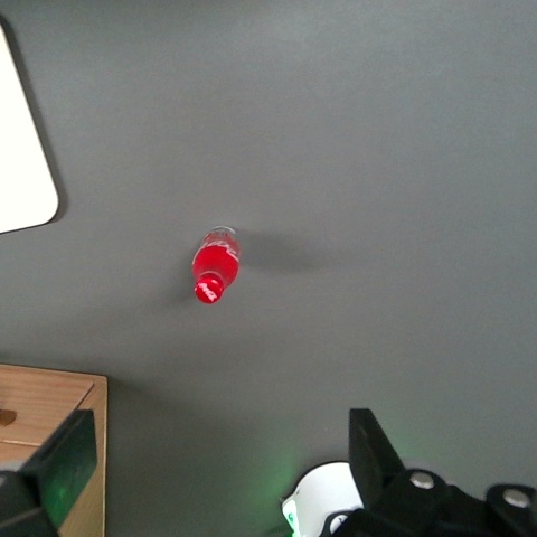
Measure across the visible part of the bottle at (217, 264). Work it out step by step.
Physical size ≈ 5.0 cm
Endpoints: (192, 262), (237, 267)
Size in pixels = √((237 − 192)² + (267 − 262)²) = 45 px
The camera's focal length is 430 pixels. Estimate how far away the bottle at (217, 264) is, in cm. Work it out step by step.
Distance = focal length × physical size ÷ size in pixels = 430 × 5.0 ÷ 45 = 47.8 cm
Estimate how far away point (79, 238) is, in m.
0.583
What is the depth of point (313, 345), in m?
0.627
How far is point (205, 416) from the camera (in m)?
0.662
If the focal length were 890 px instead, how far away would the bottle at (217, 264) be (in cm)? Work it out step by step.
Distance = focal length × physical size ÷ size in pixels = 890 × 5.0 ÷ 45 = 98.9 cm
